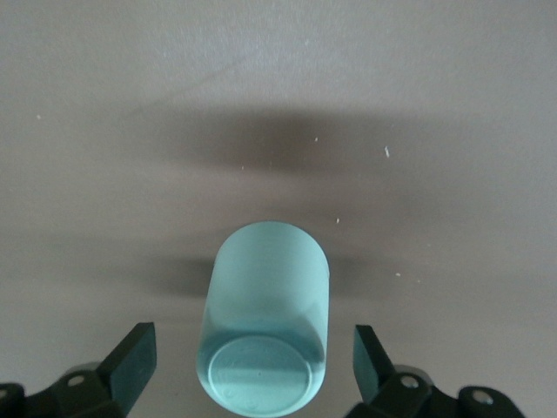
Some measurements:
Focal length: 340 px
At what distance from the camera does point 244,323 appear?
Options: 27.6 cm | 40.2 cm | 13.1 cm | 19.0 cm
13.1 cm
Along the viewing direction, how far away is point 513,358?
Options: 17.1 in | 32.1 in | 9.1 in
9.1 in
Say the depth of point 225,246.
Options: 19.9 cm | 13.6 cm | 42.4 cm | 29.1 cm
19.9 cm
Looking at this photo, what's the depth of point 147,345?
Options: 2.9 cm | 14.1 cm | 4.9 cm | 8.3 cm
14.1 cm
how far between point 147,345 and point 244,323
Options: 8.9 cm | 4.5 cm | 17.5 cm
4.5 cm
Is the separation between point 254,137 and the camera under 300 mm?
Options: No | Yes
Yes
